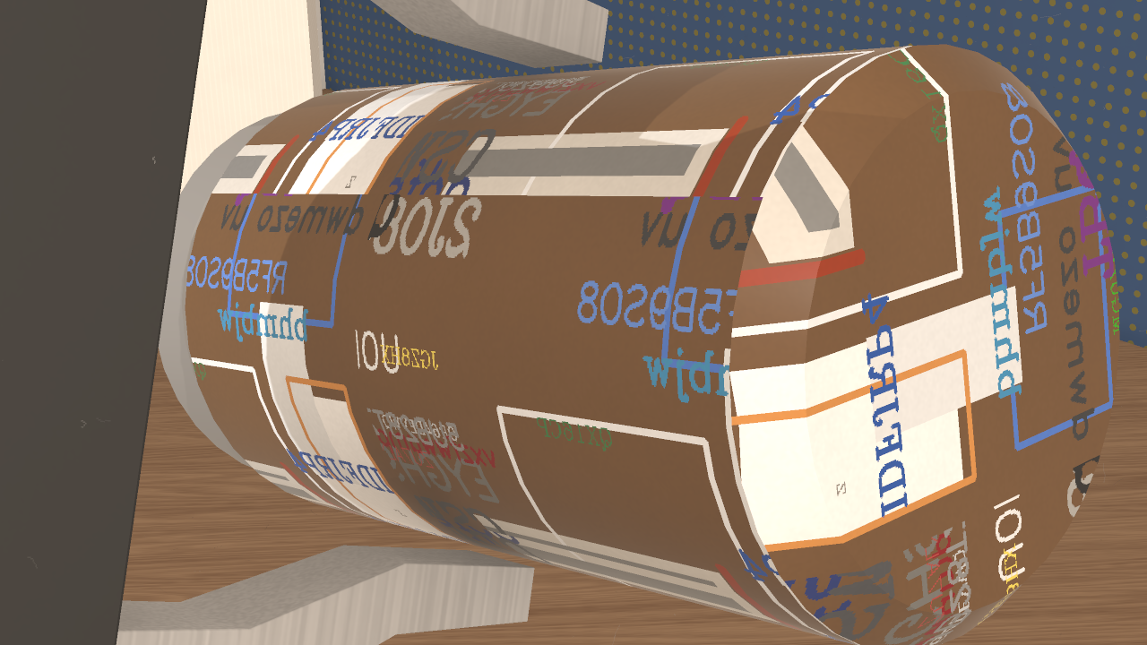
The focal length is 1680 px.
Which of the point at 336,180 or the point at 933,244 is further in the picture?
the point at 336,180

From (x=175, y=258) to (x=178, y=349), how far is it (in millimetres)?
16

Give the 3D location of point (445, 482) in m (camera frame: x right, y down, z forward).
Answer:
(-0.019, 0.023, 0.245)

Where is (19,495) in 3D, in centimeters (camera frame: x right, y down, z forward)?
(-6.0, 1.9, 18.3)

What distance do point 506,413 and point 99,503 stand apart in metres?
0.057

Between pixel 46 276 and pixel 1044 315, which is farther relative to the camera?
pixel 1044 315

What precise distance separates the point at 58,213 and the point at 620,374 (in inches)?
2.68

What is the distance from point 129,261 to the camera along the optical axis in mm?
190

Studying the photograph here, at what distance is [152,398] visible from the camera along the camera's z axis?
2.417 m

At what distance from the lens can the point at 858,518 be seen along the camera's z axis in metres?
0.199

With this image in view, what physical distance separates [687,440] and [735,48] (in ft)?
9.267

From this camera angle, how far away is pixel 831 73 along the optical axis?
0.675 feet

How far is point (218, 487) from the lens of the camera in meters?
2.171

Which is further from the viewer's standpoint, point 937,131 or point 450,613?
point 450,613

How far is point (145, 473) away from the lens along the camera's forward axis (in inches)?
86.95

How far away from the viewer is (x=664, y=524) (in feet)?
0.688

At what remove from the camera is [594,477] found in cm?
21.5

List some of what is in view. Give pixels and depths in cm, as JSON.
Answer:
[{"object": "jar", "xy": [672, 326], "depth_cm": 19.8}]
